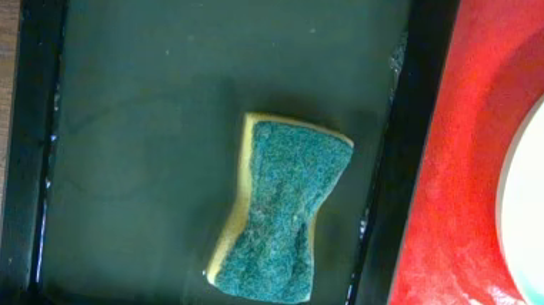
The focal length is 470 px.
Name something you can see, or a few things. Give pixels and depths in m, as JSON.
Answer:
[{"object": "sponge", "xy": [279, 214], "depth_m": 0.228}, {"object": "green tray", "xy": [214, 57], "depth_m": 0.244}]

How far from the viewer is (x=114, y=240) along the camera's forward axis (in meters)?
0.247

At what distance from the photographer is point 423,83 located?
235 mm

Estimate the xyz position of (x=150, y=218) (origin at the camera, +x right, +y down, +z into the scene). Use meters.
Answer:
(-0.065, 0.036, 0.248)

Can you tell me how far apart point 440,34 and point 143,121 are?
0.155m

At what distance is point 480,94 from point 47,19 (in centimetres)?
22.9

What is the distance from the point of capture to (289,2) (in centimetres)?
24.6

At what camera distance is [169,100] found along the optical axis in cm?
24.3

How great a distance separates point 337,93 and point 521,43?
111 millimetres

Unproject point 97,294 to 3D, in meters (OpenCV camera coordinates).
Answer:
(-0.096, 0.078, 0.249)

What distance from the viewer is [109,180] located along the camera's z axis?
0.798 ft

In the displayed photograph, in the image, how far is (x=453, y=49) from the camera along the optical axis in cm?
26.1

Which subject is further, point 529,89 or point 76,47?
point 529,89

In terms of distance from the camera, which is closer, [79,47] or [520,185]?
[79,47]

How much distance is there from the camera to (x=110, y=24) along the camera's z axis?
0.772 feet

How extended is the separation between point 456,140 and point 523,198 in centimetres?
5.7

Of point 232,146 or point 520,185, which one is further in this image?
point 520,185

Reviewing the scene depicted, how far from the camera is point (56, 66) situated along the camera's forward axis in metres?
0.230
